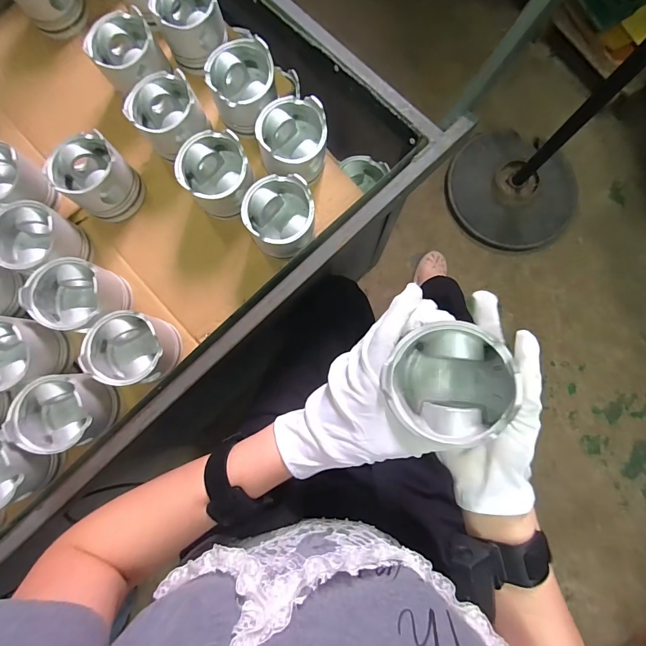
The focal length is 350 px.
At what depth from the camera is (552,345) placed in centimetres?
108.9

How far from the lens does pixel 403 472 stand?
0.496 metres

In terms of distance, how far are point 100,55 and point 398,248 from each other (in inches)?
33.80

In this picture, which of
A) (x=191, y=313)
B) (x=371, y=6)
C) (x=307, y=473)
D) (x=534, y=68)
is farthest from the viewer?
(x=371, y=6)

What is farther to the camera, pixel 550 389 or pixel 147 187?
pixel 550 389

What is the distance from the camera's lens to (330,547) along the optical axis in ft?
0.905

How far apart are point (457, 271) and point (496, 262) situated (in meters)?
0.125

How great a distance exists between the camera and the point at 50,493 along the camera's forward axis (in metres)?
0.393

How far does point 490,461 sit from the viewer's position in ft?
0.951

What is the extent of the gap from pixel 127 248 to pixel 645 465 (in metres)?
1.434

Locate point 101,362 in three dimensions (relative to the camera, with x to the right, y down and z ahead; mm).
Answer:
(-289, 51, 451)

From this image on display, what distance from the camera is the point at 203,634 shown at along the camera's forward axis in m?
0.190

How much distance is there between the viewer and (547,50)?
1205 millimetres

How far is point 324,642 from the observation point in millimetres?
204

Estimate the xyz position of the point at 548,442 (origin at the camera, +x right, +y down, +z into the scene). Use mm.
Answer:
(659, 349, 1014)

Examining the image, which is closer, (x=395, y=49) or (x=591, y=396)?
(x=591, y=396)

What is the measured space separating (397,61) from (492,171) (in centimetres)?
76.8

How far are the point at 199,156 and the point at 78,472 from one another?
41.7 cm

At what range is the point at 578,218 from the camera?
1.117m

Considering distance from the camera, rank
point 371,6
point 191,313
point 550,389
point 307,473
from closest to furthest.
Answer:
point 307,473 < point 191,313 < point 550,389 < point 371,6

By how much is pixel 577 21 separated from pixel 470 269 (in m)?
0.810

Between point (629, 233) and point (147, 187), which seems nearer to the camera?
point (147, 187)

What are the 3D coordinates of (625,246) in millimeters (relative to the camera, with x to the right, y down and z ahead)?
(962, -244, 1103)
